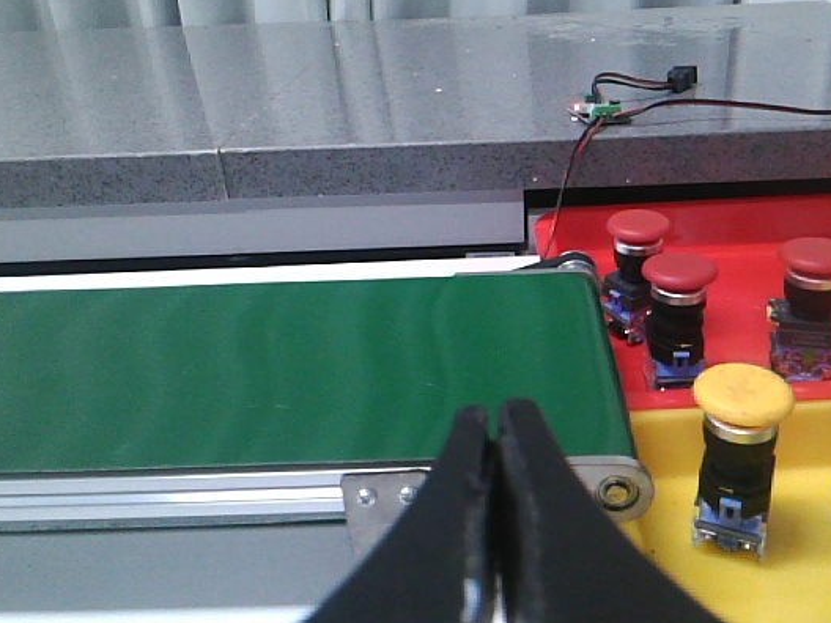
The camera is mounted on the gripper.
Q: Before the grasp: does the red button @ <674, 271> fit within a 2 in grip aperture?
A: Yes.
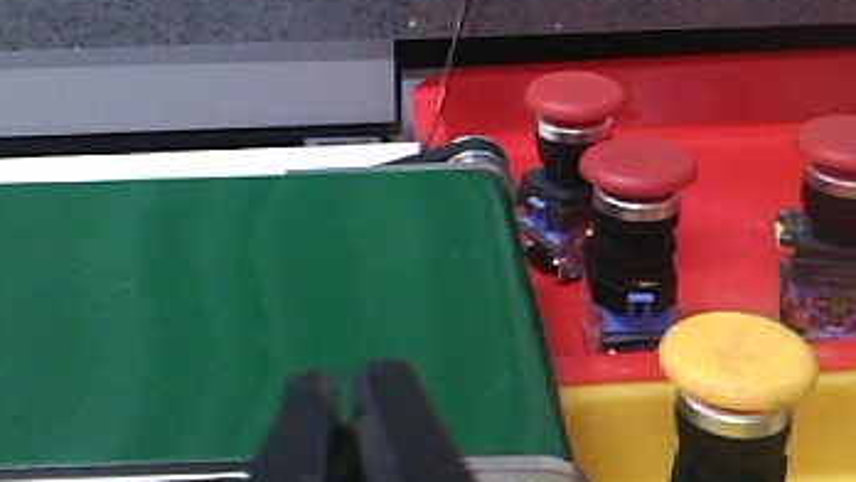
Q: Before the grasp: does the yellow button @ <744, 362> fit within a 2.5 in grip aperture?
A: Yes.
